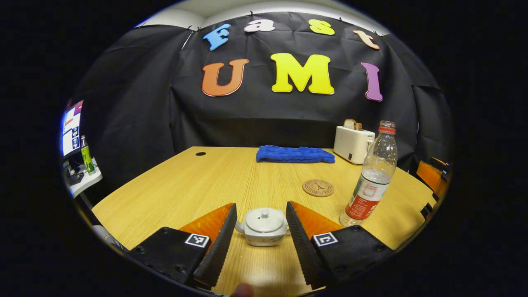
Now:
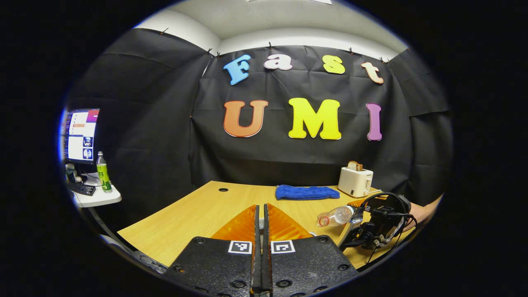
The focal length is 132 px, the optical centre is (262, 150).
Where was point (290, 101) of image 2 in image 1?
[272, 56]
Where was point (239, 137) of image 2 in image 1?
[217, 96]
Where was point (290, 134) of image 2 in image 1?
[274, 88]
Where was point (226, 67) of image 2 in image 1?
[205, 36]
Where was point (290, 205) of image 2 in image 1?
[271, 169]
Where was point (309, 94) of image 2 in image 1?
[294, 50]
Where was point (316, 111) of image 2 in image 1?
[302, 65]
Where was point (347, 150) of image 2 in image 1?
[342, 107]
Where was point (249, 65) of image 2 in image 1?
[229, 31]
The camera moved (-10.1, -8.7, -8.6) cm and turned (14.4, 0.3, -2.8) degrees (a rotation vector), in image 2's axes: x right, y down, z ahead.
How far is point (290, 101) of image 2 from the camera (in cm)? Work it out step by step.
Match in image 1: (272, 56)
Lens distortion: too large to triangulate
Depth ≈ 80.3 cm
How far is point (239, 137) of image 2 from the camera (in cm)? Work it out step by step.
Match in image 1: (217, 96)
Lens distortion: too large to triangulate
Depth ≈ 85.1 cm
